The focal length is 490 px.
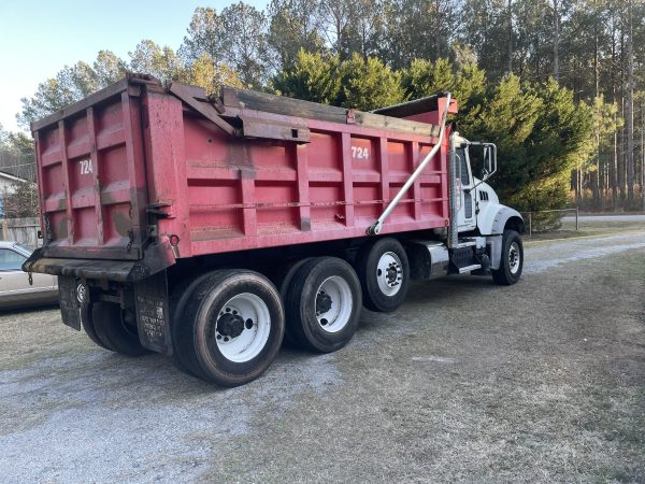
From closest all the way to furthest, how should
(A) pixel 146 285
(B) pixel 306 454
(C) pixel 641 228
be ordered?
1. (B) pixel 306 454
2. (A) pixel 146 285
3. (C) pixel 641 228

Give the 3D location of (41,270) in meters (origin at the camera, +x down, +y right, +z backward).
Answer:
(0.30, -2.99, -5.16)

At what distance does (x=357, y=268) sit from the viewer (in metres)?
6.41

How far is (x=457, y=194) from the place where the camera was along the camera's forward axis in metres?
7.84

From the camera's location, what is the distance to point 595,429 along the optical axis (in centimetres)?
346

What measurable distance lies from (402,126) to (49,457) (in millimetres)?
5390

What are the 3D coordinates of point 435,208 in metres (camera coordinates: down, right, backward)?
(-0.52, 1.73, -7.42)

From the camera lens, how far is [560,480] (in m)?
2.88

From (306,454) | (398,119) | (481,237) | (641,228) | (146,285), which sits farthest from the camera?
(641,228)

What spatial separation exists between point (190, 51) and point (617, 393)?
105 feet

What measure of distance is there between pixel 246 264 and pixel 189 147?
1.44 m

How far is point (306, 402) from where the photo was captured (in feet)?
13.5

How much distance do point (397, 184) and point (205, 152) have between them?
302cm

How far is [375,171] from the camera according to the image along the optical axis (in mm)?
6254

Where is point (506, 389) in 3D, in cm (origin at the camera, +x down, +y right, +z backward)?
(128, 160, -421)

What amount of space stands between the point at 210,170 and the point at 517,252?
7.00 metres

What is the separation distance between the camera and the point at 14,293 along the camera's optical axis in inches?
321

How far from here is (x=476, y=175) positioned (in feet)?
31.5

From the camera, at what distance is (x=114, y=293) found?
15.8 feet

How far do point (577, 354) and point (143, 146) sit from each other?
474 centimetres

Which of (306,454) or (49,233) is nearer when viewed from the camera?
(306,454)

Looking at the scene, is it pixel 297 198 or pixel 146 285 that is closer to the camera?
pixel 146 285

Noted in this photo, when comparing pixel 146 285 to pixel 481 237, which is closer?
pixel 146 285
